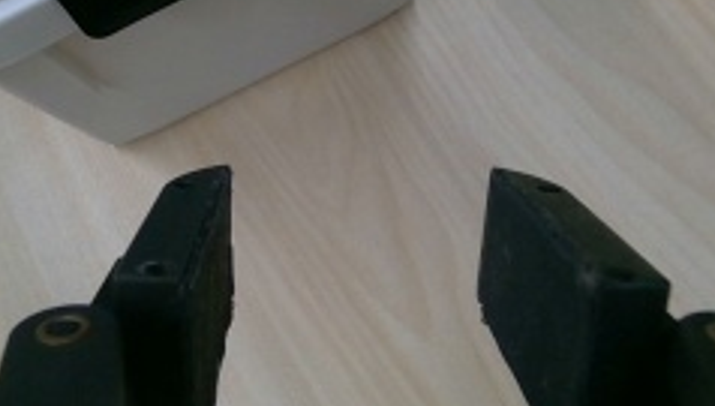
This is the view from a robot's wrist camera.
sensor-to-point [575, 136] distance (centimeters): 27.7
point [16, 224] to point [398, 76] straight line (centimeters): 18.3
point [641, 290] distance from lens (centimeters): 7.3
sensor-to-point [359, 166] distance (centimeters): 27.9
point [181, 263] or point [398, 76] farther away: point [398, 76]
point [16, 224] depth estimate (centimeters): 28.1
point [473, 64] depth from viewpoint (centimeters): 28.5
